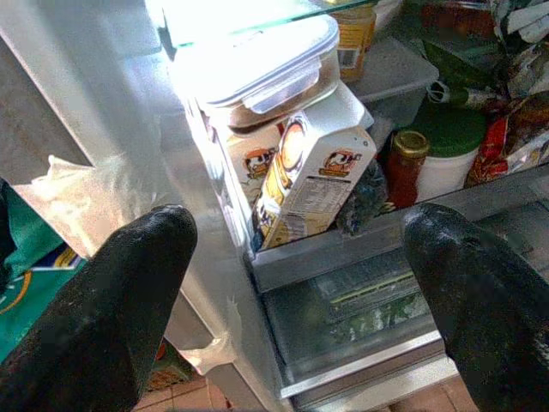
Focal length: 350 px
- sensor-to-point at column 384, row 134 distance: 37.4 centimeters
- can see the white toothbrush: No
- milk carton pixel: column 308, row 180
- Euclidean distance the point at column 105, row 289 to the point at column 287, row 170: 29.1 centimeters
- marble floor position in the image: Can't see any marble floor
